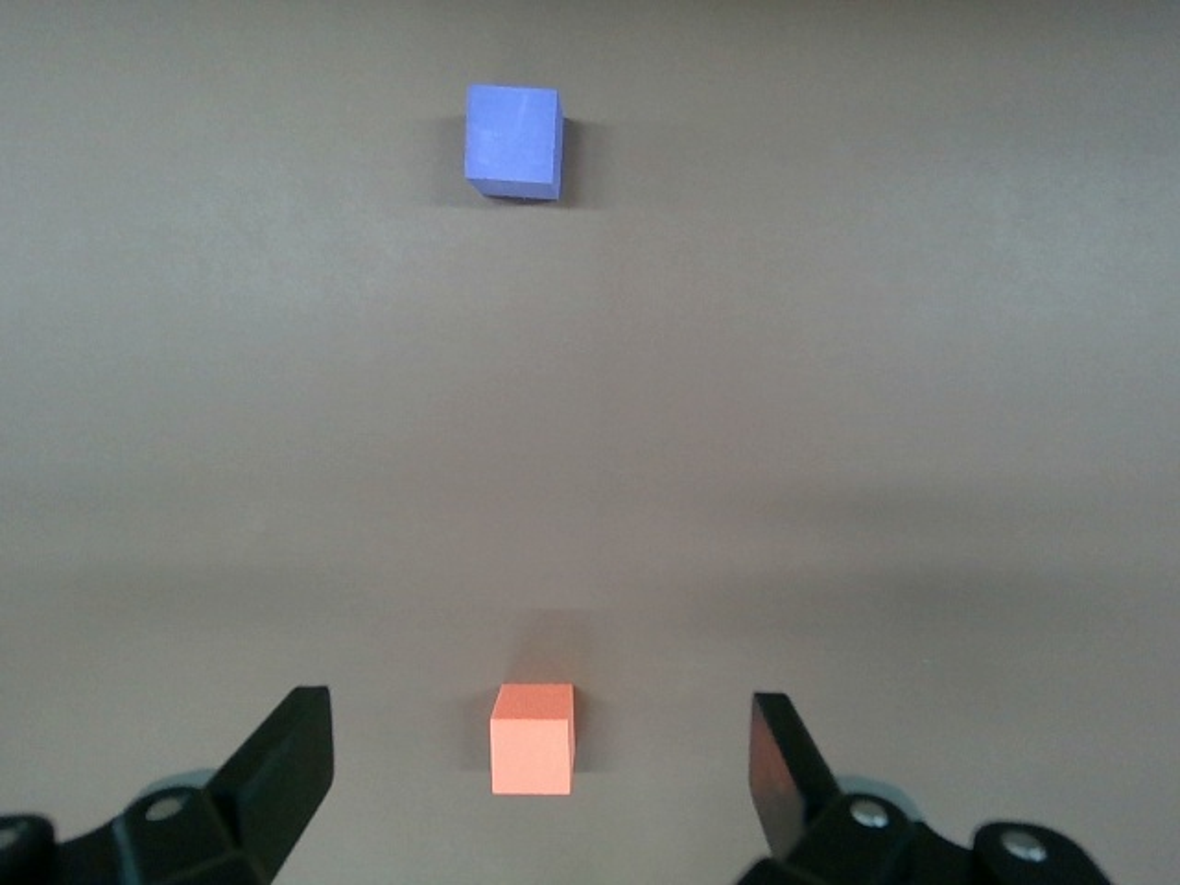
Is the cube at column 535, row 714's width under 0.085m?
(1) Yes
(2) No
1
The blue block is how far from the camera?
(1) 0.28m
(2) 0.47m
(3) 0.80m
2
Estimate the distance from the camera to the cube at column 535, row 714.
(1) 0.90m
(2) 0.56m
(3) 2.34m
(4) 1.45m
2
